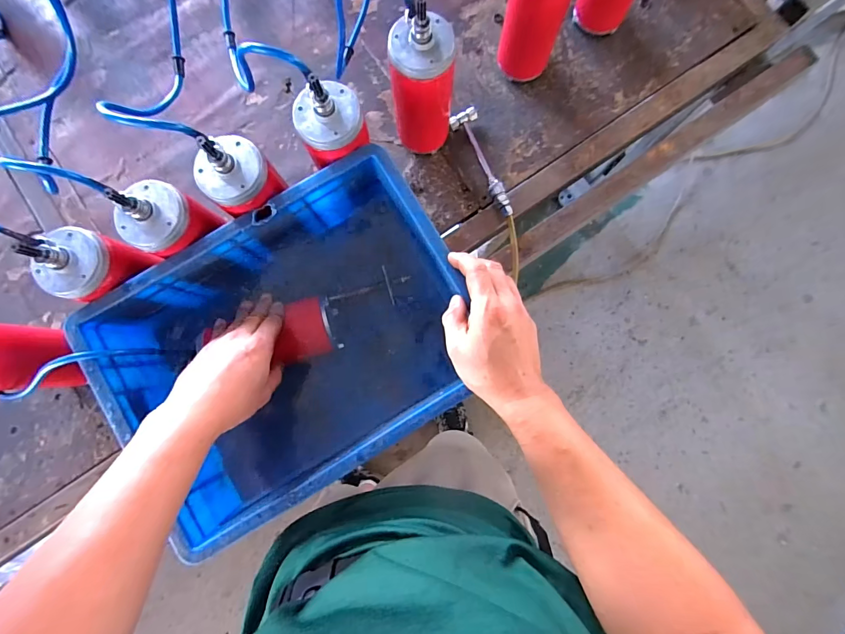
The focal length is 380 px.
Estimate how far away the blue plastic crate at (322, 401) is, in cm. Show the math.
Edges: (118, 441), (448, 250)
True size ≈ 47.0 cm
Size in pixels = √((448 - 118)² + (441 - 250)²) = 381 px
Distance from the camera = focal length · true size / size in pixels = 380 · 47.0 / 381 = 46.9 cm
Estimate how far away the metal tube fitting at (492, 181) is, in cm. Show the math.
Edges: (466, 107), (506, 217)
True size ≈ 17.1 cm
Size in pixels = √((506 - 466)² + (217 - 107)²) = 117 px
Distance from the camera = focal length · true size / size in pixels = 380 · 17.1 / 117 = 55.5 cm
